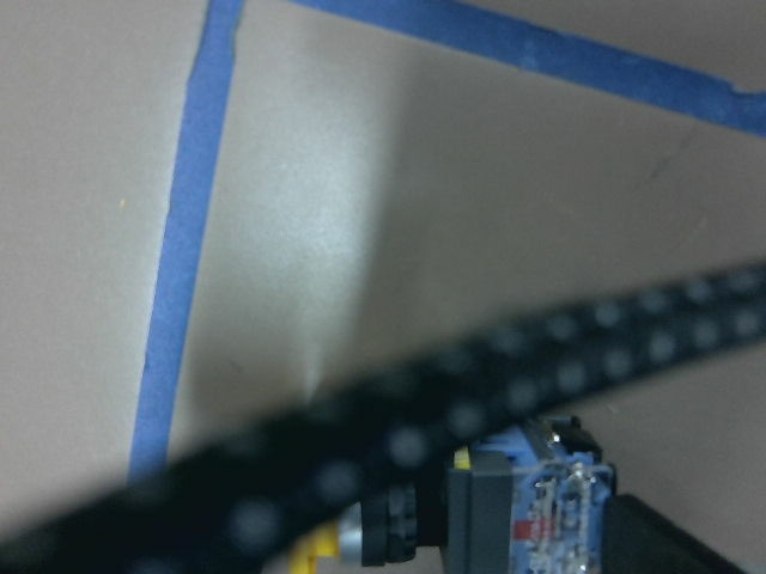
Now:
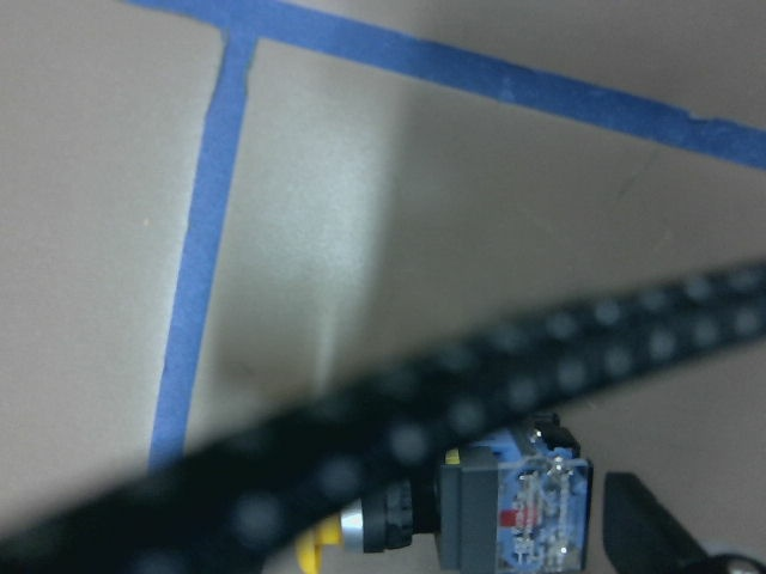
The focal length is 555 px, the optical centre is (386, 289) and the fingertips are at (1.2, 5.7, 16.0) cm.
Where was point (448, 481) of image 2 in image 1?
[456, 487]
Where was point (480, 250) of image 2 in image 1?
[494, 237]
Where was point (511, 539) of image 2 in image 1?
[525, 554]
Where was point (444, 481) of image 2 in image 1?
[452, 487]
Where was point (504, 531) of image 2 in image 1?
[517, 544]
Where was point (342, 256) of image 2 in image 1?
[342, 243]
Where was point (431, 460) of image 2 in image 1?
[435, 465]
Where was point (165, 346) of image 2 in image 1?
[146, 340]
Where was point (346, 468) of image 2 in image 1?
[344, 473]
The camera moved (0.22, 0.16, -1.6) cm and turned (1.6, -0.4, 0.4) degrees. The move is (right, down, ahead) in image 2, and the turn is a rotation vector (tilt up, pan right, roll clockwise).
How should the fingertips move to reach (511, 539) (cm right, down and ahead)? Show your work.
Same point in image 1: (525, 554)
Lens distortion: small
Corrected for the turn = (525, 554) rotated by (-1.6, 0.4, -0.4) degrees = (533, 573)
Disparity in y = 573 - 539 = 34 px
Pixels from centre = 573 - 289 = 284 px
Depth = (focal length * move down - pixels from centre * move ahead) / disparity = (555 * 0.16 - 284 * (-1.6)) / 34 = (88.8 - (-454.4)) / 34 = 543.2 / 34 = 16.0 cm
Right of the camera = (x - centre x) * depth / focal length = (511 - 386) * 16.0 / 555 = 3.6 cm
Down from the camera = (y - centre y) * depth / focal length = (539 - 289) * 16.0 / 555 = 7.2 cm
From the fingertips = (right, down, depth) - fingertips = (3.6, 7.2, 16.0) - (1.2, 5.7, 16.0) = (2.4, 1.5, 0.0) cm
If I closed now, would that point be between the fingertips? maybe
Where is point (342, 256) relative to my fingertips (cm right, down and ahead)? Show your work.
Same point in image 1: (342, 243)
Lens distortion: small
Corrected for the turn = (342, 243) rotated by (-1.6, 0.4, -0.4) degrees = (346, 259)
Disparity in x = 346 - 342 = 4 px, too small to triangulate
Depth ~ 16.1 cm
Right of the camera = (x - centre x) * depth / focal length = (342 - 386) * 16.1 / 555 = -1.3 cm
Down from the camera = (y - centre y) * depth / focal length = (256 - 289) * 16.1 / 555 = -1.0 cm
From the fingertips = (right, down, depth) - fingertips = (-1.3, -1.0, 16.1) - (1.2, 5.7, 16.0) = (-2.5, -6.7, 0.1) cm
If I closed now, would that point be between the fingertips? no
